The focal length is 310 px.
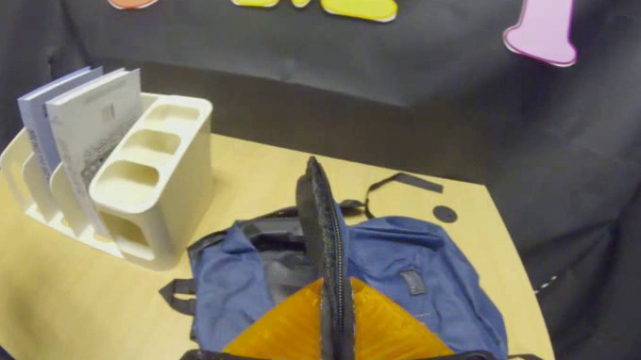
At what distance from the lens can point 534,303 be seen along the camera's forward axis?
0.392 metres

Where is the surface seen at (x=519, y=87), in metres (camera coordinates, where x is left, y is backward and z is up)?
(-0.404, -0.515, 0.215)

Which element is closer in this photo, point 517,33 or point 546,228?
point 517,33

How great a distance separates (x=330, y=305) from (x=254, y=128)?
69.0 centimetres

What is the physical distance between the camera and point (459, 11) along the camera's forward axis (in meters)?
0.467

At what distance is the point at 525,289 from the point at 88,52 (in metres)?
1.264

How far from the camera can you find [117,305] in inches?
13.56

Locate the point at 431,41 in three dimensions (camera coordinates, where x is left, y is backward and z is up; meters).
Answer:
(-0.212, -0.518, 0.302)

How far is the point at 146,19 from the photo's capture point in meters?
0.605

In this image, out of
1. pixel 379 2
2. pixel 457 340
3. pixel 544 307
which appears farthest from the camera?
pixel 544 307

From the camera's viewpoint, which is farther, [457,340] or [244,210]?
[244,210]

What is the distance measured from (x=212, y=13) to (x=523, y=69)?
2.268 feet

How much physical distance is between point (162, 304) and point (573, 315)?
3.222 ft

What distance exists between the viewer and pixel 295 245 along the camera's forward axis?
1.508 ft

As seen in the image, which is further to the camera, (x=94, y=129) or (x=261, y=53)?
(x=261, y=53)

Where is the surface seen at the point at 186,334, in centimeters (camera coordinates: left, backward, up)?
(18.0, -33.7, -23.2)

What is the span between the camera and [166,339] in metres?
0.323

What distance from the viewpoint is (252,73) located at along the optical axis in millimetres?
655

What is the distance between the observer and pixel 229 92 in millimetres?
698

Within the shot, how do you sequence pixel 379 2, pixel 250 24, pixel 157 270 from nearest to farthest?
pixel 157 270, pixel 379 2, pixel 250 24

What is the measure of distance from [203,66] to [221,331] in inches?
25.56

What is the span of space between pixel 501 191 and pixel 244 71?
697 mm

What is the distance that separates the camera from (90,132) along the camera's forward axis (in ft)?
1.136
